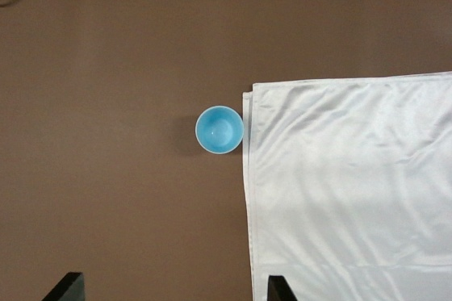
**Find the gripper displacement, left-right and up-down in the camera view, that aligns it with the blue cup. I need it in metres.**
Approximately 0.053 metres to the right and 0.107 metres up.

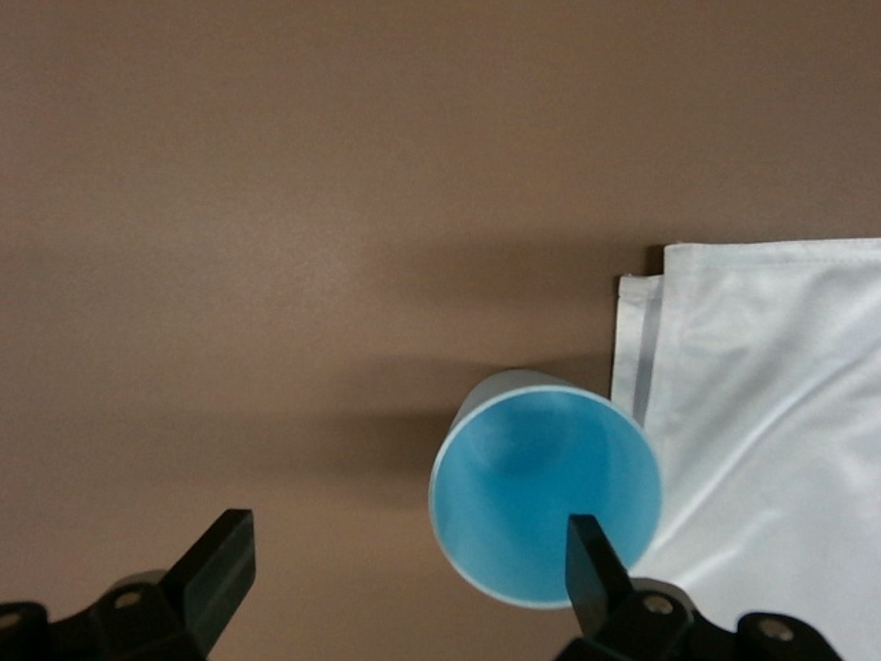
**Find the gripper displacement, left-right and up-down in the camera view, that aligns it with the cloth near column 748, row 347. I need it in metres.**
Approximately 0.151 metres to the right and 0.050 metres up.

